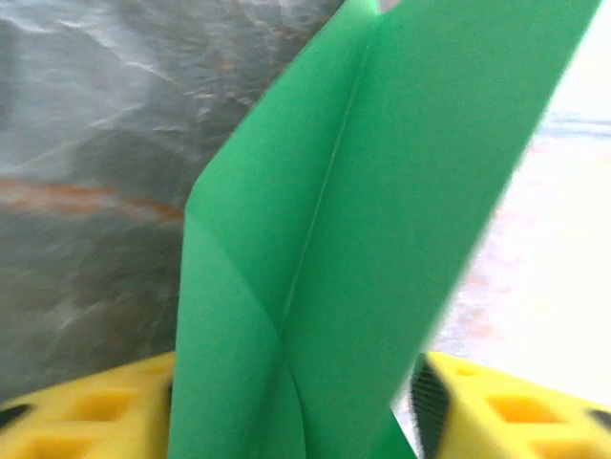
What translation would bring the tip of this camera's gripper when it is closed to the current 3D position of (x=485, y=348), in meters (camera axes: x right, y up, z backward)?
(0.158, -0.074, -0.239)

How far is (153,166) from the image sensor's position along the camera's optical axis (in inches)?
3.24

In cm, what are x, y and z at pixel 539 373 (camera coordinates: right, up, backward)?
(33.9, -21.6, -54.4)

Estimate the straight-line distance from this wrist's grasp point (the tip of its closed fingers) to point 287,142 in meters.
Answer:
0.057

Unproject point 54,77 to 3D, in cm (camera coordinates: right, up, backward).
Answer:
(-4.5, 2.6, -6.6)

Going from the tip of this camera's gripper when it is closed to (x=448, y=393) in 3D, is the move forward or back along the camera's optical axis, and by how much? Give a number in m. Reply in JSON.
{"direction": "back", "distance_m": 0.021}

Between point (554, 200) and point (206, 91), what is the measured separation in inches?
14.99

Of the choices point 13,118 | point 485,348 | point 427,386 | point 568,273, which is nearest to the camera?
point 13,118

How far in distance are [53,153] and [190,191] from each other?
0.029 meters

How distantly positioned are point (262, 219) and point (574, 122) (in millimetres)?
363

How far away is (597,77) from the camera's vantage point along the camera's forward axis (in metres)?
0.345

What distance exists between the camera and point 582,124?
14.10 inches

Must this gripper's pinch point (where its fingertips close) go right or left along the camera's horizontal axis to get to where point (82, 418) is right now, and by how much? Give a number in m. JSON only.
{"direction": "left", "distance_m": 0.042}

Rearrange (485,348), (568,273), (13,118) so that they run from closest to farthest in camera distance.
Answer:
(13,118) → (485,348) → (568,273)

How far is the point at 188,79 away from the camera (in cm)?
8.2

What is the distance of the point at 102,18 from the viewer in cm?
6.8

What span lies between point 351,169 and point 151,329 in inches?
2.53

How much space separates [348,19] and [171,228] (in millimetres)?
73

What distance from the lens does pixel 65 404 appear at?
2.56 inches

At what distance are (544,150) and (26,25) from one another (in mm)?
328

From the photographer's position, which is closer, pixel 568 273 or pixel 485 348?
pixel 485 348

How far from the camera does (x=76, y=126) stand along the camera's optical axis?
70mm

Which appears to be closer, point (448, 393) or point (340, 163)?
point (448, 393)

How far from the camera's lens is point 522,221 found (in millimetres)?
302

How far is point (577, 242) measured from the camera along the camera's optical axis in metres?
0.516

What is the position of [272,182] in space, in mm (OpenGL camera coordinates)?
(-9, 11, -93)

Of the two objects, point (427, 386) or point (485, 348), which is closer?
point (427, 386)
